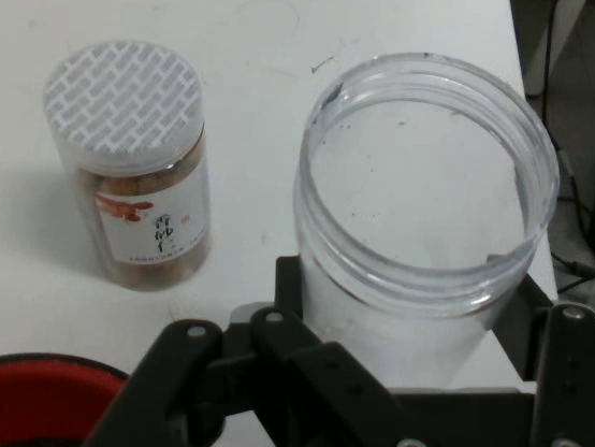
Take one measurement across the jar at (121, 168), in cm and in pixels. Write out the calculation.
Actual span ≈ 5.9 cm
Endpoints: (74, 185), (204, 141)
Span in the image = √((204 - 74)² + (185 - 141)²) = 137 px
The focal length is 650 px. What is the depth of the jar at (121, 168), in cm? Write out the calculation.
Distance = focal length × actual span / span in the image = 650 × 5.9 / 137 = 28.0 cm
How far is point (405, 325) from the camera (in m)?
0.165
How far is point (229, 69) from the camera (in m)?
0.449
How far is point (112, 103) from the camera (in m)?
0.267
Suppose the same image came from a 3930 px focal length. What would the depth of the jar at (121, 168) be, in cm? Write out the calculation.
Distance = focal length × actual span / span in the image = 3930 × 5.9 / 137 = 169.2 cm
